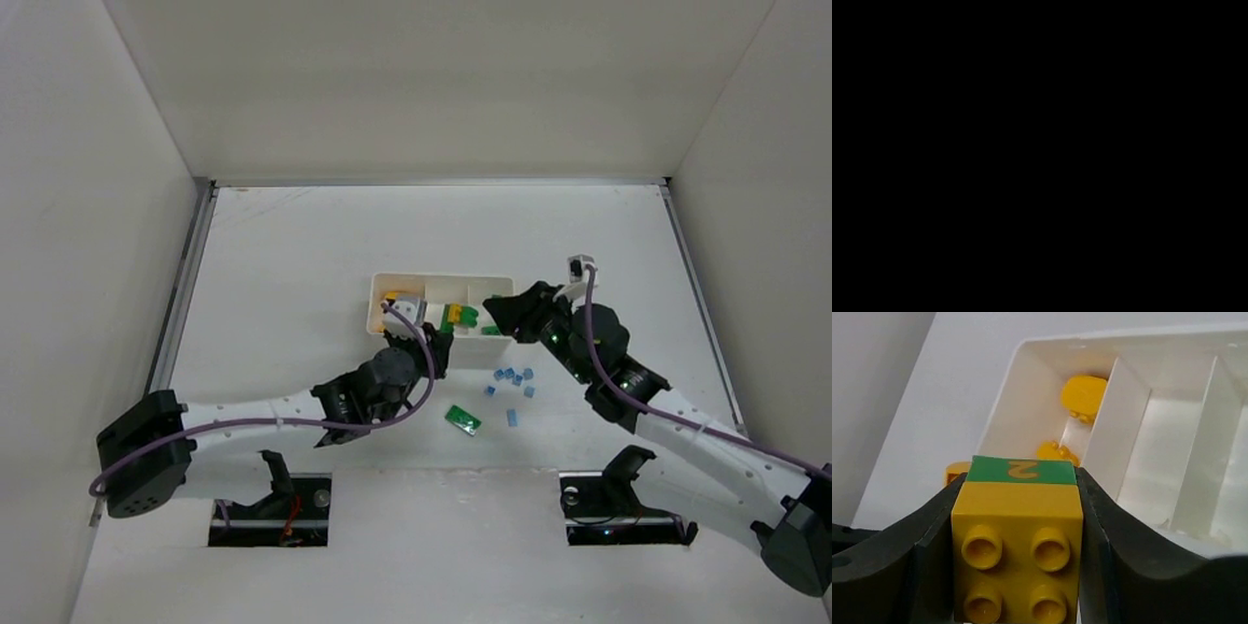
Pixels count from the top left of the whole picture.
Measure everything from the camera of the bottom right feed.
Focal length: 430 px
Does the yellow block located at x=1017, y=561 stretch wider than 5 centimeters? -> No
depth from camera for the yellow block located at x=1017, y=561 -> 10.0 centimeters
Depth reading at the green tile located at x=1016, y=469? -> 12.3 centimeters
